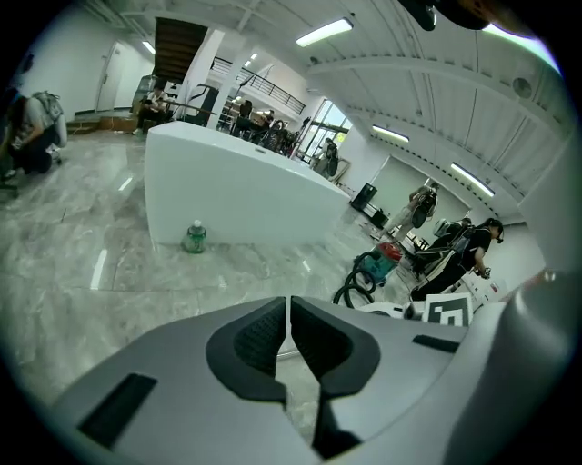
Of the two, the canister located at (x=383, y=264) and the spot at pixel (x=351, y=191), the farther is the spot at pixel (x=351, y=191).
In the real scene, the spot at pixel (x=295, y=244) and the canister located at (x=383, y=264) are separated by 0.96 m, point to point.
Of the spot at pixel (x=260, y=266) and the spot at pixel (x=219, y=270), the camera is farther from the spot at pixel (x=260, y=266).
From where the picture was taken, the spot at pixel (x=195, y=231) is about 0.63 m away.
Comparing the spot at pixel (x=314, y=231) and the spot at pixel (x=380, y=123), the more distant object is the spot at pixel (x=380, y=123).
The spot at pixel (x=195, y=231) lies at a distance from the spot at pixel (x=219, y=270) of about 0.25 m.
The actual distance between the spot at pixel (x=351, y=191) and the spot at pixel (x=380, y=123) is close to 2.98 m.
The spot at pixel (x=314, y=231) and the spot at pixel (x=260, y=266) sit about 0.64 m from each other.
